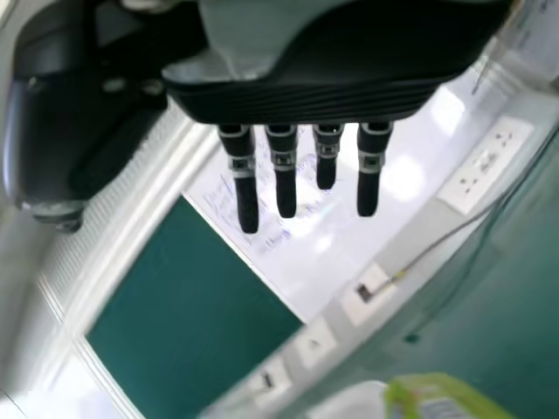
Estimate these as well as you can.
<question>Where along the depth axis is pixel (79,276), counting from the camera?
A: 3.2 inches
B: 14.8 inches
C: 31.5 inches
D: 6.9 inches</question>
<answer>C</answer>
<question>Where along the depth axis is pixel (201,393), counting from the camera?
A: 8.9 inches
B: 28.6 inches
C: 16.0 inches
D: 5.0 inches</question>
<answer>B</answer>
<question>Where along the depth axis is pixel (258,387), counting from the camera?
A: 40.6 inches
B: 25.6 inches</question>
<answer>B</answer>
<question>Where along the depth axis is pixel (272,394), counting from the camera?
A: 46.9 inches
B: 24.0 inches
C: 91.5 inches</question>
<answer>B</answer>
<question>Where along the depth axis is pixel (28,323), counting from the camera?
A: 74.1 inches
B: 34.2 inches</question>
<answer>B</answer>
<question>Where along the depth axis is pixel (452,330), counting from the camera?
A: 12.1 inches
B: 7.3 inches
C: 4.4 inches
D: 20.1 inches</question>
<answer>D</answer>
<question>Is the separation between pixel (106,220) and the camera under 73 inches?
A: Yes
B: No</question>
<answer>A</answer>
<question>How much is the distance from pixel (201,393) to pixel (258,387)?
A: 7.4 inches
B: 3.4 inches
C: 16.1 inches
D: 1.6 inches</question>
<answer>A</answer>
